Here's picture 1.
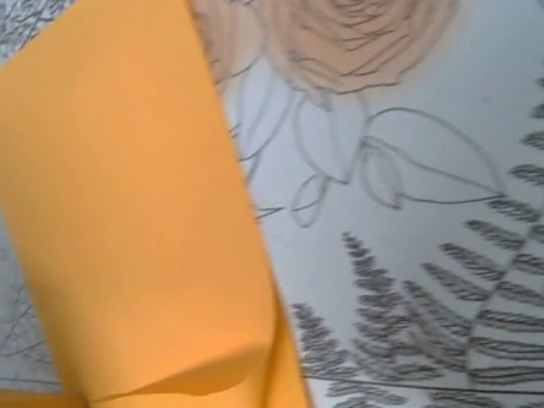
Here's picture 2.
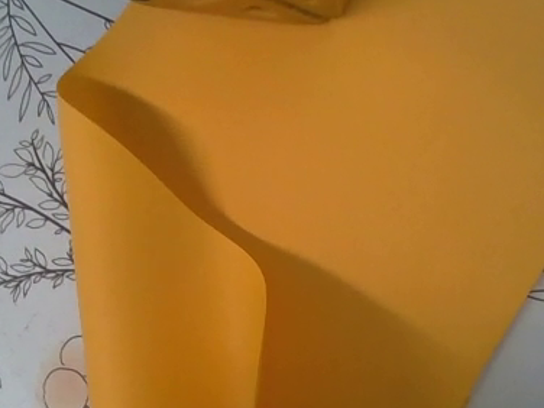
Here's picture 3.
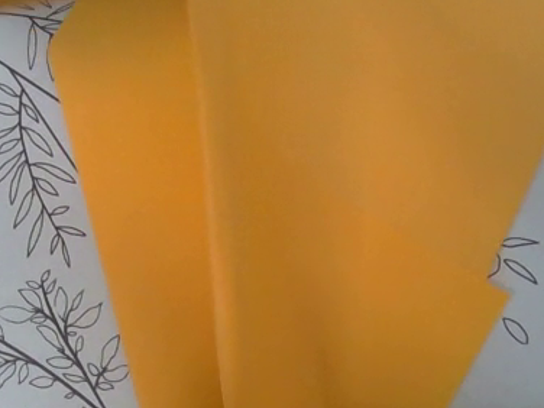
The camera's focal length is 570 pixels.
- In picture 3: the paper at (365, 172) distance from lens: 11 cm.
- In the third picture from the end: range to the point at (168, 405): 14 cm.
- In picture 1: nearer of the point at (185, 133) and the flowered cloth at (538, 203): The flowered cloth at (538, 203).
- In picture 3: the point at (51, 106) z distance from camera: 12 cm.
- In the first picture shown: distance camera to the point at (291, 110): 11 cm.
